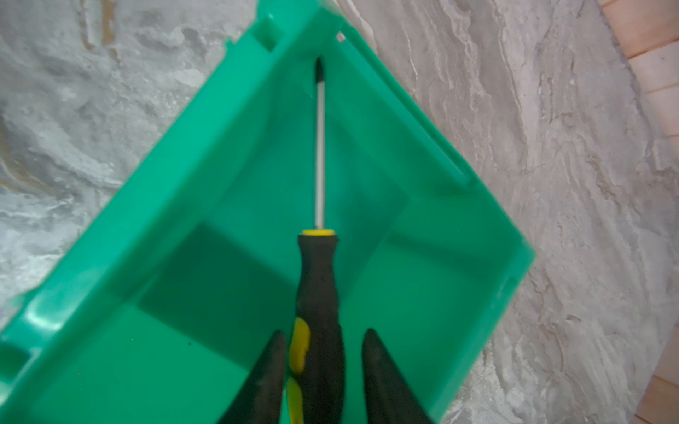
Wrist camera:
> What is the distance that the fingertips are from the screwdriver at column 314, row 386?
Around 0.7 in
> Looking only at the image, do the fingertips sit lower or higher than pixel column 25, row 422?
Higher
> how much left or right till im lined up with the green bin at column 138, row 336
3.8 in left
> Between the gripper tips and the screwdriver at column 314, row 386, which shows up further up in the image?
The gripper tips
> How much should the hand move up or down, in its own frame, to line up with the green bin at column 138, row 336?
1.0 in down
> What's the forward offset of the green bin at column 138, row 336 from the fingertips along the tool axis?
Around 0.9 in
